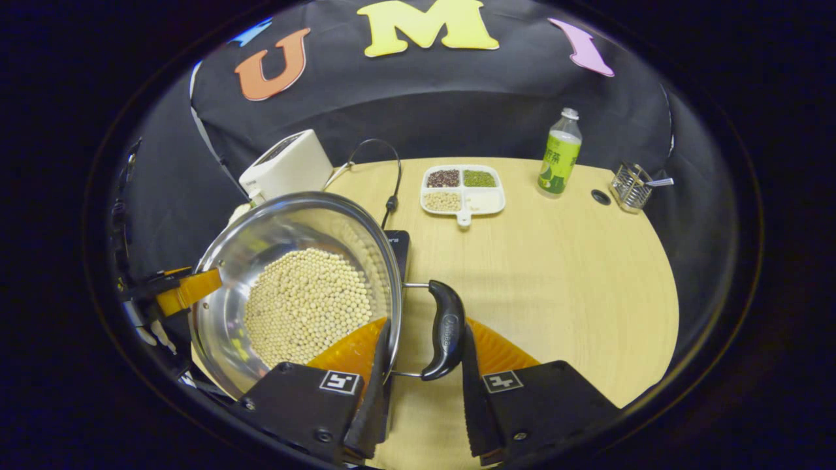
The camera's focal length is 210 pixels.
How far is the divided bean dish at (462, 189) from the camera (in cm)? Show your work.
Actual span ≈ 16.3 cm
Opposite edges: (420, 195), (505, 195)
Span in pixels = 505 - 420 = 85 px
Depth = focal length × actual span / span in pixels = 210 × 16.3 / 85 = 40.3 cm
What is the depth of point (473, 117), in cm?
47.0
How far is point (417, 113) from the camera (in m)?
0.473
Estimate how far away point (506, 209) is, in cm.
36.3
